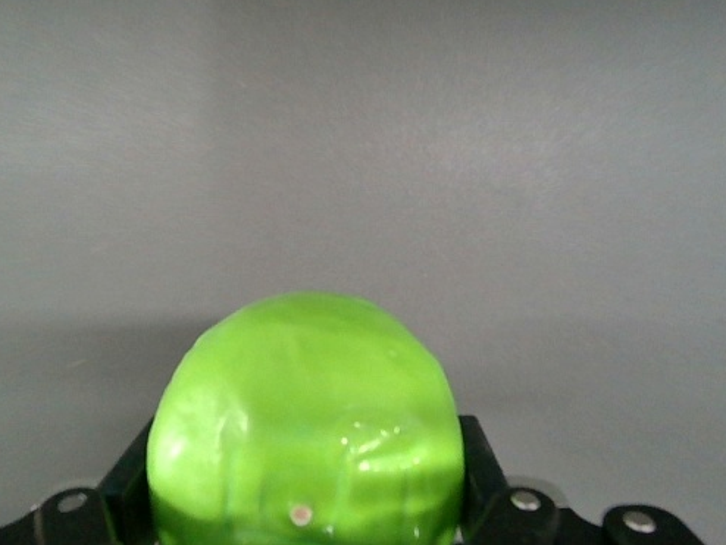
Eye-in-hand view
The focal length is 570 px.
(1) Could you estimate how far the surface at x=640, y=297 is from the camera in centimetres?
Solution: The distance from the camera to the surface at x=640, y=297 is 30.1 cm.
(2) Guess how far the surface at x=277, y=235 is from the lens. (Unit: centimetres)
Solution: The distance between the camera and the surface at x=277, y=235 comes out to 29.6 cm.
(3) The surface at x=634, y=510 and the surface at x=657, y=80: which is further from the camera?
Solution: Looking at the surface at x=634, y=510 and the surface at x=657, y=80, the one further back is the surface at x=657, y=80.
(4) What distance separates the surface at x=468, y=106 from the camera in centimetres?
Solution: The surface at x=468, y=106 appears at a camera distance of 28.9 cm.
